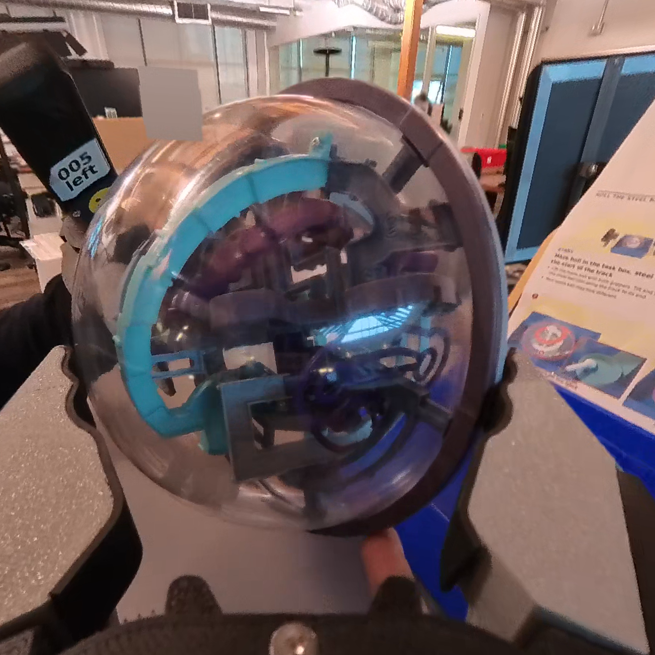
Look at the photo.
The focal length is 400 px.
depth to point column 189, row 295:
11.1 centimetres.
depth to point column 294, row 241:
11.3 centimetres.
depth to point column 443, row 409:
11.1 centimetres.
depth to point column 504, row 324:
11.1 centimetres.
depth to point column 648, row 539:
6.9 centimetres.
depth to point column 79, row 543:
5.9 centimetres.
